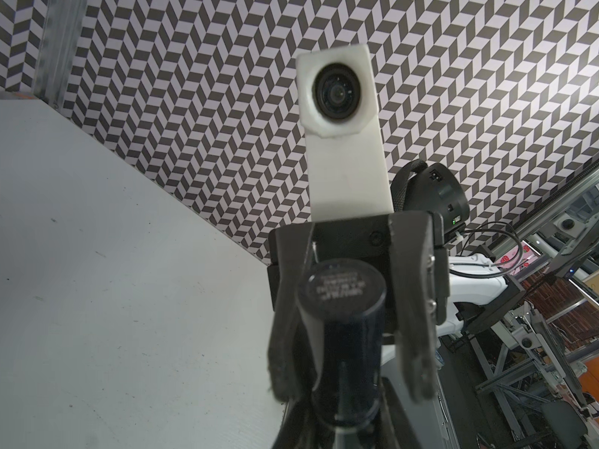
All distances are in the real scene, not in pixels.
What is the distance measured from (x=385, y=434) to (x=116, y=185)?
661mm

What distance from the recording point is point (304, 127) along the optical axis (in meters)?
0.130

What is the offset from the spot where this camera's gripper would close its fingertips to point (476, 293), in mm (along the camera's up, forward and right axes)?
(-38, 241, 246)

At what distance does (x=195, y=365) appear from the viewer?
0.420 meters

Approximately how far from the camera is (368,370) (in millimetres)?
62

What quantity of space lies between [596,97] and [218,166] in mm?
820

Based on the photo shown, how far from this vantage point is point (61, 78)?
635mm

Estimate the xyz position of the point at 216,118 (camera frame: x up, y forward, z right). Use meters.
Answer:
(0.222, 0.620, -0.180)

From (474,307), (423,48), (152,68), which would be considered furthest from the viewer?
(152,68)

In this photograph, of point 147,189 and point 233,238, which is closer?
point 147,189

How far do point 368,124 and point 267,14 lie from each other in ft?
1.728

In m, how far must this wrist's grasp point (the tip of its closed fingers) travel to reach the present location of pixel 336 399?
0.029

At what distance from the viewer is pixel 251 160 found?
64.1cm

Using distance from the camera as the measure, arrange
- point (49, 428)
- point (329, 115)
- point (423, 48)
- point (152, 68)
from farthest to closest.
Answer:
point (152, 68)
point (423, 48)
point (49, 428)
point (329, 115)

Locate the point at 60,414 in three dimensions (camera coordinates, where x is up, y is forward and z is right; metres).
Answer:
(-0.199, 0.311, -0.265)

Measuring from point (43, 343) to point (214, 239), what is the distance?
33.2cm

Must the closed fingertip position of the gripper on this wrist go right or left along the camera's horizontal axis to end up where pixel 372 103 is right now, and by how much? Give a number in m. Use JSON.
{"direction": "right", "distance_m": 0.022}

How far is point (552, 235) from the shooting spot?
0.523m

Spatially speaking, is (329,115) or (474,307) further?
(474,307)

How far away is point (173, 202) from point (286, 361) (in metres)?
0.645

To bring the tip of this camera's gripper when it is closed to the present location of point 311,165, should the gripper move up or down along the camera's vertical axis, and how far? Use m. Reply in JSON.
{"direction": "up", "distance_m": 0.085}

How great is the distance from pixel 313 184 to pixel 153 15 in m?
0.633

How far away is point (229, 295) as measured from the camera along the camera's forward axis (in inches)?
21.74

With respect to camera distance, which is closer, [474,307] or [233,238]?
[474,307]

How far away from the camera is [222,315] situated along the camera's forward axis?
0.511 metres

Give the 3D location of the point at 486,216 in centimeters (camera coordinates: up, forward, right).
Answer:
(1.9, 57.6, 47.0)

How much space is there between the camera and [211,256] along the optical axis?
0.601m
